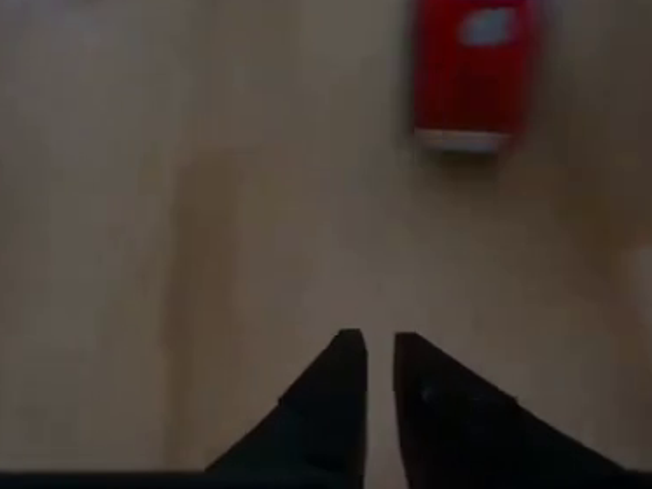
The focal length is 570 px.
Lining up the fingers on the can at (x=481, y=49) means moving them 3 cm right and 6 cm up.
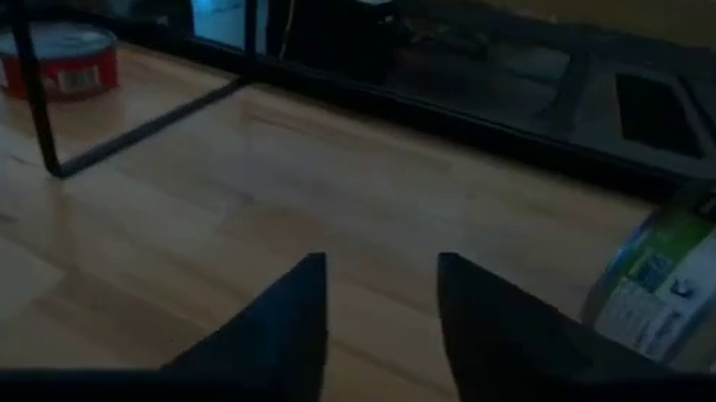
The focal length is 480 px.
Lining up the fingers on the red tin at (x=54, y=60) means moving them 21 cm left and 2 cm up.
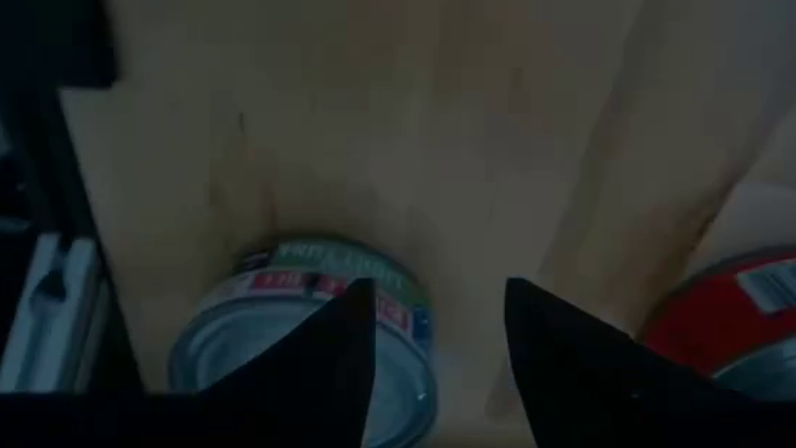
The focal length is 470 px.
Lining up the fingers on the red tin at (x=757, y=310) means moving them 9 cm right and 2 cm down.
